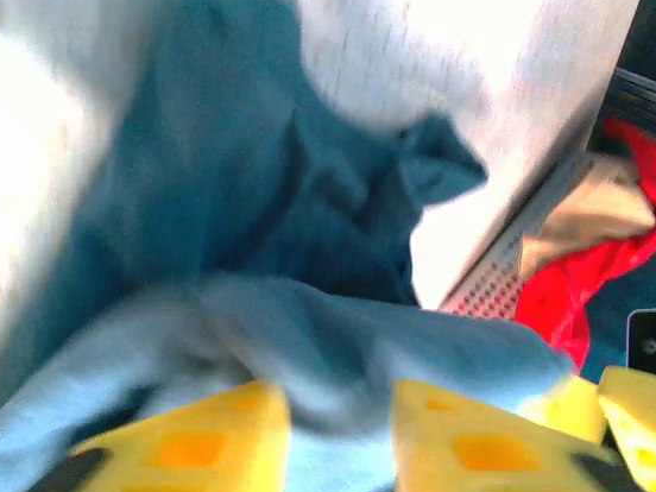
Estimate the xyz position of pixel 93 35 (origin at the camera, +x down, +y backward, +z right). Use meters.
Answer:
(-0.045, -0.097, -0.050)

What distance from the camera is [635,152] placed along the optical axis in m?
0.485

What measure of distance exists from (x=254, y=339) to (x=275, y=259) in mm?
56

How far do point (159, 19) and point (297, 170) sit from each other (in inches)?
2.90

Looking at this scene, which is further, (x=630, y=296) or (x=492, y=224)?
(x=630, y=296)

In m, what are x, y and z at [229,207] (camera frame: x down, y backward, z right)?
(-0.013, -0.160, -0.034)

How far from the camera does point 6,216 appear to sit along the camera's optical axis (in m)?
0.108

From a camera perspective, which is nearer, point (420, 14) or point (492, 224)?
point (420, 14)

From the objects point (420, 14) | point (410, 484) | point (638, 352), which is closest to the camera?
point (410, 484)

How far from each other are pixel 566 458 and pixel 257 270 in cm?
12.8

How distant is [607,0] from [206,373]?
391mm

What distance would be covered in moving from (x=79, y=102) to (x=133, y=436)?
0.076 m

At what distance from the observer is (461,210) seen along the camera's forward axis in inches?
15.25

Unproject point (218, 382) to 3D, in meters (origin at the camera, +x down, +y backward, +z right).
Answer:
(0.039, -0.134, -0.032)

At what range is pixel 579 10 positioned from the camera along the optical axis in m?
0.307

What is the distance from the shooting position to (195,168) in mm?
138

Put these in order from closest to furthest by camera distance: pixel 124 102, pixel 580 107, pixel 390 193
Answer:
pixel 124 102 < pixel 390 193 < pixel 580 107

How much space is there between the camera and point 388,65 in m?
0.184

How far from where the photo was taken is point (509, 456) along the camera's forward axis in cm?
6.7

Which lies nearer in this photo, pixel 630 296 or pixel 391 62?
pixel 391 62

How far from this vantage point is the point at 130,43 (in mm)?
104

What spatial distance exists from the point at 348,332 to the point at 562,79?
0.349 meters

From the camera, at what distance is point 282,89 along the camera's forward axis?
14.4cm
